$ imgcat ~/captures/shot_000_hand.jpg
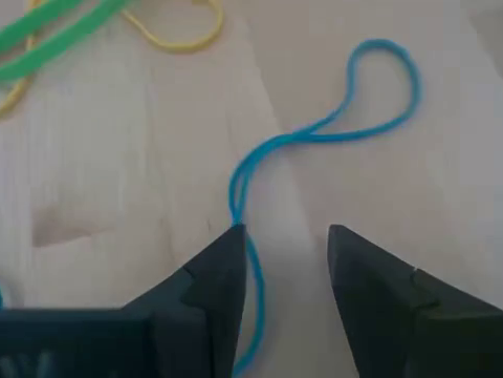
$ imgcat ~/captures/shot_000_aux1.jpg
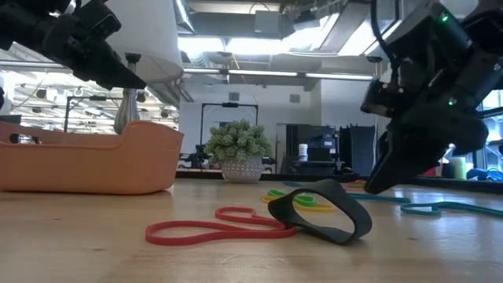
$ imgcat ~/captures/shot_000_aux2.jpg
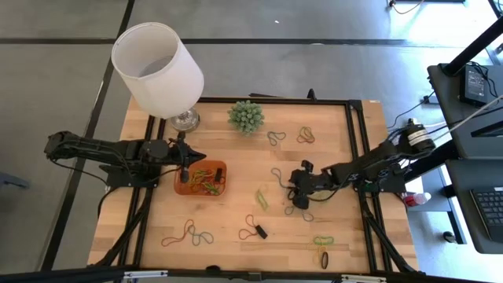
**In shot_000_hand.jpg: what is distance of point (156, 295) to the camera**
0.063 m

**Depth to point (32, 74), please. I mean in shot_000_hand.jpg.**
0.140 m

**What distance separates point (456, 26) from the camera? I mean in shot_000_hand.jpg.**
0.142 m

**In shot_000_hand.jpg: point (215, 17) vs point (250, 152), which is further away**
point (215, 17)

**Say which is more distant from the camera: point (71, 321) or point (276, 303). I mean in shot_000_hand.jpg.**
point (276, 303)

